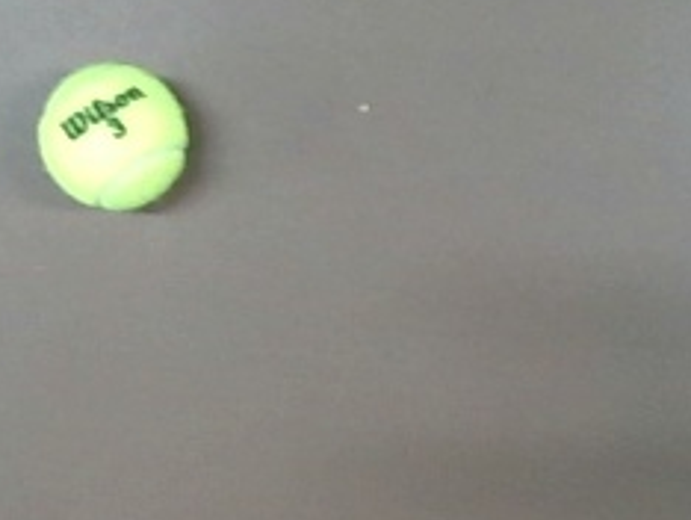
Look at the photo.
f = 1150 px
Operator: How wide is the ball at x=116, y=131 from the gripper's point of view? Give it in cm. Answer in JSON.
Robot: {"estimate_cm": 6.9}
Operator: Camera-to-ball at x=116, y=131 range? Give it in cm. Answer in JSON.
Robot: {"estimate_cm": 52.4}
